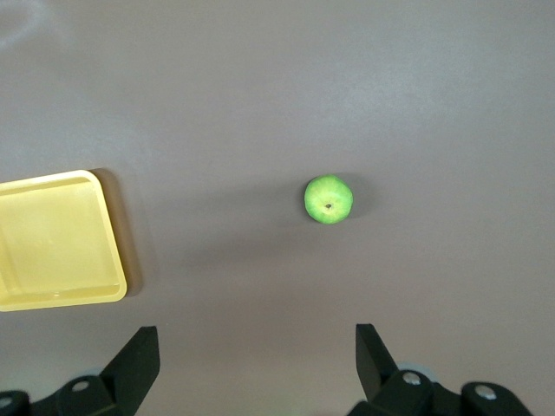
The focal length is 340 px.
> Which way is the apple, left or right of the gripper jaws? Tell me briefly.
Right for the apple.
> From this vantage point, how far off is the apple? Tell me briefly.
20.3 inches.
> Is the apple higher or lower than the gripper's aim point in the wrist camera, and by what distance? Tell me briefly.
Estimate: 1.5 inches up.
